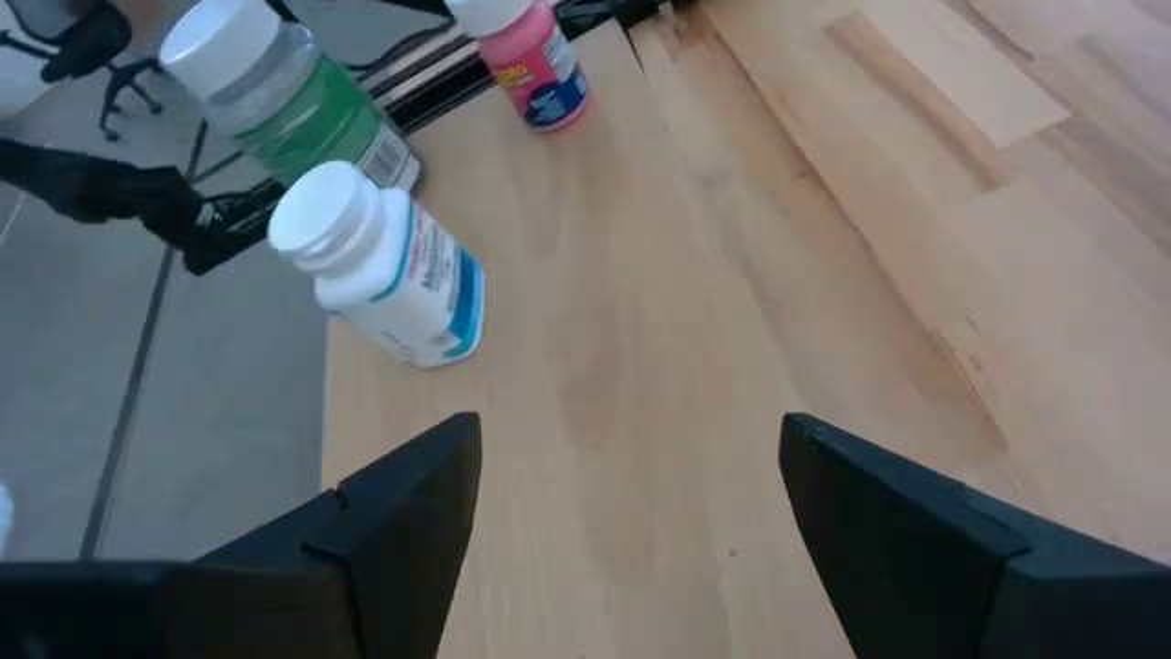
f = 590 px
Operator: Tell me how long the blue-labelled bottle near (381, 260) is, end to end. (in centimetres) Digits only.
Robot: 9.2
Operator: Quick check: width of the blue-labelled bottle near (381, 260), in centimetres? Digits only.
Robot: 5.3
Operator: How much distance separates the camera from the green bottle near (277, 96), in centimetres? Digits only.
Robot: 23.5
Operator: Give an estimate of the distance between the blue-labelled bottle near (381, 260) and the green bottle near (277, 96). (in centimetres) Digits only.
Robot: 9.1
Operator: Please report the distance between the lens and the pink bottle near (526, 66). (in centimetres) Digits only.
Robot: 27.0
